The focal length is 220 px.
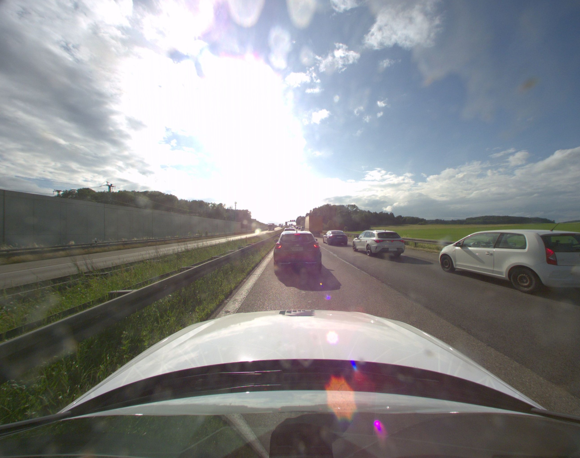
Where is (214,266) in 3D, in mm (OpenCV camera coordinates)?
(-2177, 1062, 5968)

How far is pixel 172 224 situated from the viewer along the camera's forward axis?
45.5m

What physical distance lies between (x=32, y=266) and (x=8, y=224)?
12.6 metres

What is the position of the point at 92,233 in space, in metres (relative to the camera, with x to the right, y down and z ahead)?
(-25.29, 0.76, 27.24)

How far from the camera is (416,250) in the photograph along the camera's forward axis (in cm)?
1458

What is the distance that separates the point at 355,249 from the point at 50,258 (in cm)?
2271

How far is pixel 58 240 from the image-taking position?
76.2ft

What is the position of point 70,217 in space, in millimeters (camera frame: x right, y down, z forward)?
(-25337, -1147, 24628)

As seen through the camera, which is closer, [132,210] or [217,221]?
[132,210]

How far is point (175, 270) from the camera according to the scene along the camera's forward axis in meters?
4.82

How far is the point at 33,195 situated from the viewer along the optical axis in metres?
21.1

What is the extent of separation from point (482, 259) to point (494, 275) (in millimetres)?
505

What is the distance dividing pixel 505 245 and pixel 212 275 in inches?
299

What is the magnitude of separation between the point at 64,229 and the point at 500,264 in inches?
1404

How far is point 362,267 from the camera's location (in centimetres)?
822

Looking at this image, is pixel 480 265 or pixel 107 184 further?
pixel 107 184

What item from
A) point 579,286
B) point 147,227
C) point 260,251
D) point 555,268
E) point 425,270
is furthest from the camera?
point 147,227

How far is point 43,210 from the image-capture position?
21843 millimetres

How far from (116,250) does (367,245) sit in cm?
2511

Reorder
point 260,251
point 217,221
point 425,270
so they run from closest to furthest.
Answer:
point 425,270
point 260,251
point 217,221

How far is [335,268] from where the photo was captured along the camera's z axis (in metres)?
8.23

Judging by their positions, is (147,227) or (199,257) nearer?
(199,257)

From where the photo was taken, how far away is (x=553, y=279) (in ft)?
15.3
